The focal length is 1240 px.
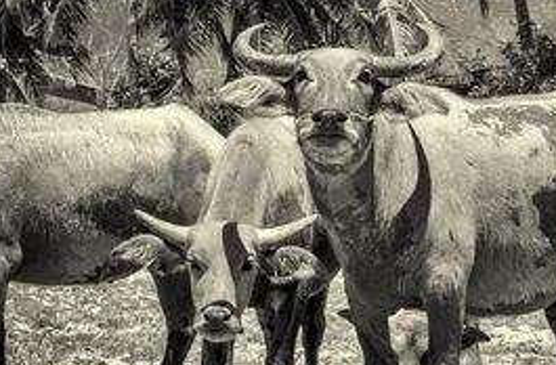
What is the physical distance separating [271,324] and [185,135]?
116 inches

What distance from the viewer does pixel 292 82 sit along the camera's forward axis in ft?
25.0

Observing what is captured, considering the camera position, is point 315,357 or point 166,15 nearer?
point 315,357

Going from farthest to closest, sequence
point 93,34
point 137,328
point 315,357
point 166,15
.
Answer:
point 93,34 > point 166,15 > point 137,328 > point 315,357

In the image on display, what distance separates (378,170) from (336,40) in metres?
28.9

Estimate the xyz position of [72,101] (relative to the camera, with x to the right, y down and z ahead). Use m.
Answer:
(-8.20, -3.24, 49.92)

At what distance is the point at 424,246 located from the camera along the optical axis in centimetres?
763

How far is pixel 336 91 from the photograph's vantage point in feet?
23.4

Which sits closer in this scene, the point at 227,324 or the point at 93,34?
the point at 227,324

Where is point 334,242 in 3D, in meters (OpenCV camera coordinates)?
(0.35, 0.37, 7.73)

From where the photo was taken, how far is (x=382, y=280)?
769 cm

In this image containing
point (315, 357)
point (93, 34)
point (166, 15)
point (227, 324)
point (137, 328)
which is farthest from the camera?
point (93, 34)

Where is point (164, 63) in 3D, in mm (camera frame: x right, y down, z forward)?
(-3849, -4039, 42317)

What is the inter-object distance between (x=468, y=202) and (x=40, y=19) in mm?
36449

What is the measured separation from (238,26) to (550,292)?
1171 inches

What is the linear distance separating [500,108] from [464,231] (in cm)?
125

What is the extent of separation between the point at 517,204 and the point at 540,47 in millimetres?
25076

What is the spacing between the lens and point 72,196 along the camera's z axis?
34.3 feet

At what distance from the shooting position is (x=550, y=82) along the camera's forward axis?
31.6 m

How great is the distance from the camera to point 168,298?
1029 cm

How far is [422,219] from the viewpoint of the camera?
765 cm

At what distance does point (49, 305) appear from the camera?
17.7 meters

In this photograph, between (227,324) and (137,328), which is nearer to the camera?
(227,324)
